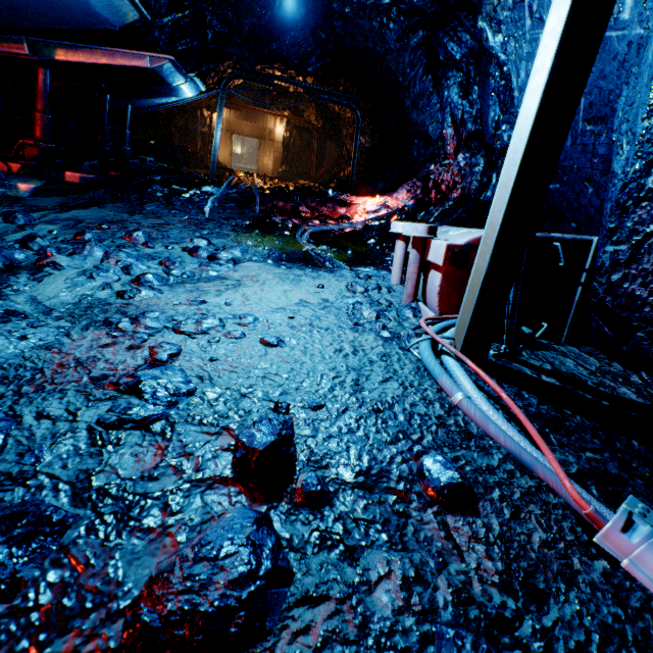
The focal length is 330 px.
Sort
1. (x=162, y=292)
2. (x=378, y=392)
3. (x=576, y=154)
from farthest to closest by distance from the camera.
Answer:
(x=576, y=154) > (x=162, y=292) > (x=378, y=392)

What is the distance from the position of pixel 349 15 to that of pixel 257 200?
4.85 metres

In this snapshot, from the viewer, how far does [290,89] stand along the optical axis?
613 inches

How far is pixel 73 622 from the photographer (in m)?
0.67

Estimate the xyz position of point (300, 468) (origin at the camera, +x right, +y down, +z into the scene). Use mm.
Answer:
(-89, 484, 1111)

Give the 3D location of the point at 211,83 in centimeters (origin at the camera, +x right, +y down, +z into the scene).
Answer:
(-390, -827, 1109)

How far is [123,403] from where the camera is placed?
1.21 meters

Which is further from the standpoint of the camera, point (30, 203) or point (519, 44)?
point (30, 203)

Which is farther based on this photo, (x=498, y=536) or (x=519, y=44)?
(x=519, y=44)

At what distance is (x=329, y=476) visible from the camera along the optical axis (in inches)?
43.5

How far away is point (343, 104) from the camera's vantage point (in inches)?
465

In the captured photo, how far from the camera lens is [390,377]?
1.72 meters

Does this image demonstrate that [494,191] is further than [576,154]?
Yes

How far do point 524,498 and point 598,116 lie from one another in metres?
3.15

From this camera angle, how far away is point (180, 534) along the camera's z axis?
2.81 feet

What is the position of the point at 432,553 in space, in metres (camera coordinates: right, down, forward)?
(0.30, 0.65, 0.94)

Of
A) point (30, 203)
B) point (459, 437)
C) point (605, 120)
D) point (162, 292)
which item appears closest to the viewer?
point (459, 437)

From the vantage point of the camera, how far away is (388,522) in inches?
39.2

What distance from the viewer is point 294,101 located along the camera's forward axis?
763 inches

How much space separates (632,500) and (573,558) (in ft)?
1.60

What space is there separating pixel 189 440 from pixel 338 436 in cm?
54

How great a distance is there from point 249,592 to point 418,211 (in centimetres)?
708

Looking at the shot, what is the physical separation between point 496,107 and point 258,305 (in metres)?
6.08
